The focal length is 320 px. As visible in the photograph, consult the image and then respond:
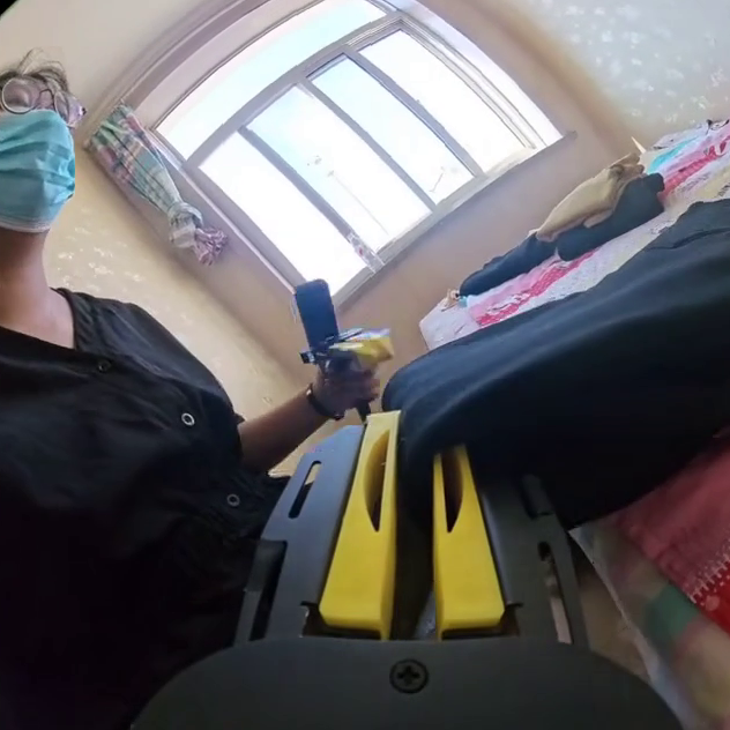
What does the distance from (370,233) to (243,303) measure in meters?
0.765

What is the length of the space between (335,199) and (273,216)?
0.353 meters

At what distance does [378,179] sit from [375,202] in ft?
0.450

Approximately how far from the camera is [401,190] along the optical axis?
66.21 inches

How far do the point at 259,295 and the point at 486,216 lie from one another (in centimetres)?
124.5

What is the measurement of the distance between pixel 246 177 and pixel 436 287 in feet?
4.129

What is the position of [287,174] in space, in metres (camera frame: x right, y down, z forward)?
(-0.455, -1.074, 1.680)

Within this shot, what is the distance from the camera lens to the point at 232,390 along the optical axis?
1.279 metres

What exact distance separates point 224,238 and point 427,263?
3.447ft

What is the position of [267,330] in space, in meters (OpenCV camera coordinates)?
(-0.514, -0.188, 1.691)

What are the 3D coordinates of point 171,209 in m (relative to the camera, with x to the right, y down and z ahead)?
(-0.972, -0.805, 1.414)

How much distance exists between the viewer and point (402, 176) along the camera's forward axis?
165.7 cm

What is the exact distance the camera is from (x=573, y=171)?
1.443m

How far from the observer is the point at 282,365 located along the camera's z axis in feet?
5.658

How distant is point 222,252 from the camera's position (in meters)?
1.602

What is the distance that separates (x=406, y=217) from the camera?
1710 millimetres

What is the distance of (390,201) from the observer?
1700mm

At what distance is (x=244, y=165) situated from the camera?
1.681 meters
